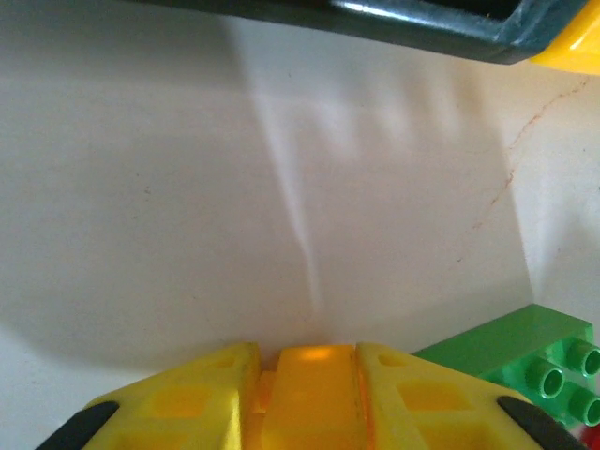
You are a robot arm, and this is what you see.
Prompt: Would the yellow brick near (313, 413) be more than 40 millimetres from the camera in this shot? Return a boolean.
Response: True

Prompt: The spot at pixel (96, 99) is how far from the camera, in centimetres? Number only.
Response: 7.6

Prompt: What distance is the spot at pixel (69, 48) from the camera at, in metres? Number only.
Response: 0.073

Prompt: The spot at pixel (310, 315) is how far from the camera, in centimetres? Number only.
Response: 9.8

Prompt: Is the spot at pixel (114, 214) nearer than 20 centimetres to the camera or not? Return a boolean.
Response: True

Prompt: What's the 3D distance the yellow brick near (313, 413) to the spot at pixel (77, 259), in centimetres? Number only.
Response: 5.9

